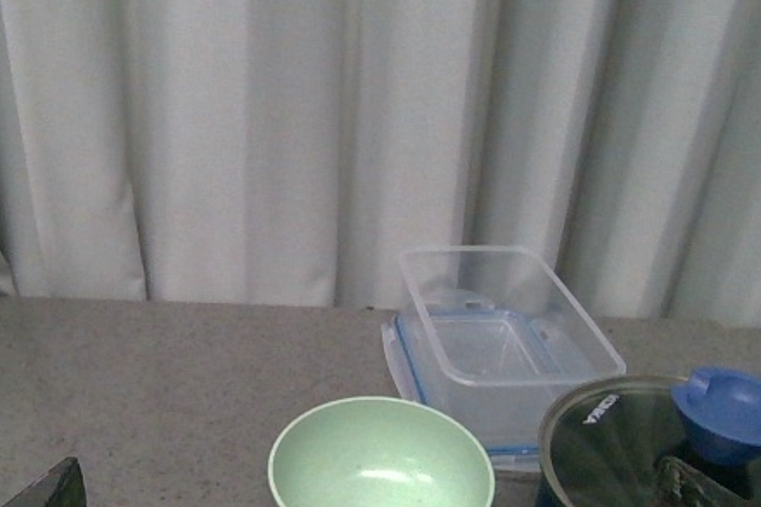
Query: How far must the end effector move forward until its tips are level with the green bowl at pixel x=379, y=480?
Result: 11.1 inches
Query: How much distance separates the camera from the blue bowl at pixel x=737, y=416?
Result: 13.5 inches
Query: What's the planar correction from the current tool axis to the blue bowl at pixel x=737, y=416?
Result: 8.4 inches to the right; 5.7 inches down
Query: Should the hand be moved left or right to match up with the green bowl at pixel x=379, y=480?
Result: right
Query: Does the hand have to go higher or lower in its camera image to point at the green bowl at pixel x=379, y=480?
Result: down
